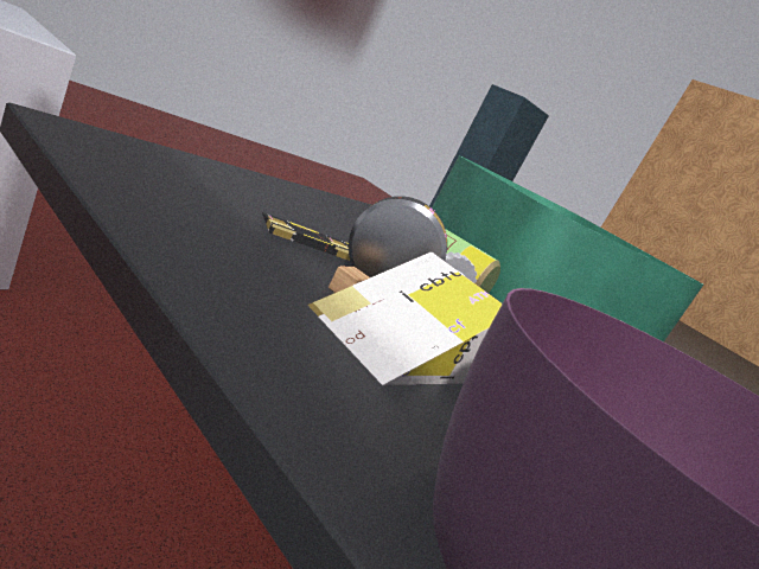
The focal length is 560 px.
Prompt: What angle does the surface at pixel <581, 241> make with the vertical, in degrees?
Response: About 0°

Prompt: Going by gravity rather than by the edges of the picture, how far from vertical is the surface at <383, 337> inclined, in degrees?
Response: About 58°

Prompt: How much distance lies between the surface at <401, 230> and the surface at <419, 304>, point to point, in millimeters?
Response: About 97 millimeters

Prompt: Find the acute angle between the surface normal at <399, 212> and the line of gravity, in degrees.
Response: About 90°

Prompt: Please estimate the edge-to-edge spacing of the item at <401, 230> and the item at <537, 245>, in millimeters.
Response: About 149 millimeters

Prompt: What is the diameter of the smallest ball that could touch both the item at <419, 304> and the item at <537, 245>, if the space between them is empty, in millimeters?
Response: About 208 millimeters

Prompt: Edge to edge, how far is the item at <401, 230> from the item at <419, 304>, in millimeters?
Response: About 27 millimeters

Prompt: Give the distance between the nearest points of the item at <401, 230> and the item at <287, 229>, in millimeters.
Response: About 21 millimeters

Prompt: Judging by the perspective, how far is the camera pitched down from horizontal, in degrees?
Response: About 16°

